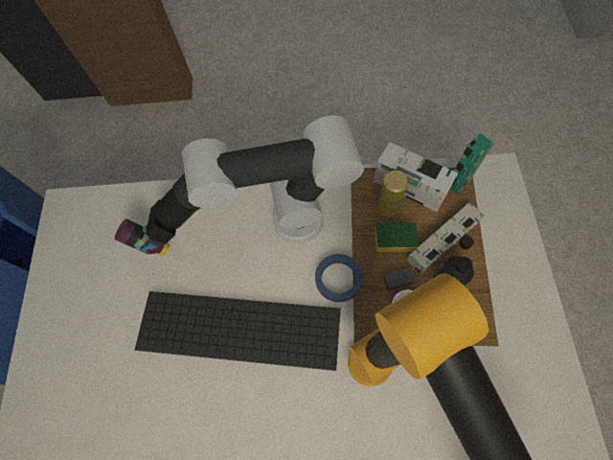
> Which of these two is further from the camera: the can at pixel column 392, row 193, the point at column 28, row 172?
The point at column 28, row 172
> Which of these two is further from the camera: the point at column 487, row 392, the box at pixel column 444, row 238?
The box at pixel column 444, row 238
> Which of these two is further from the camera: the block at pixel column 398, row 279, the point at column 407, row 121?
The point at column 407, row 121
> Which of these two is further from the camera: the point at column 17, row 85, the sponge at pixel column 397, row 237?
The point at column 17, row 85
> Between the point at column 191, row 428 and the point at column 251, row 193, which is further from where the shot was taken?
The point at column 251, row 193
